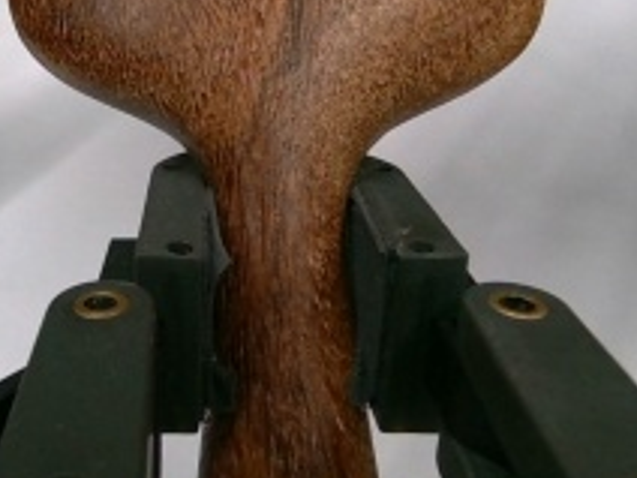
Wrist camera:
From where this photo was taken, how far away is the point at (67, 347)?
a) 4.5 centimetres
b) 6.4 centimetres
Answer: b
Judging from the image, how far is the point at (229, 61) from the hairbrush @ (283, 70)?
Answer: 0.8 centimetres
Is it more than 4 centimetres from the camera to the hairbrush @ (283, 70)?
a) No
b) Yes
Answer: b
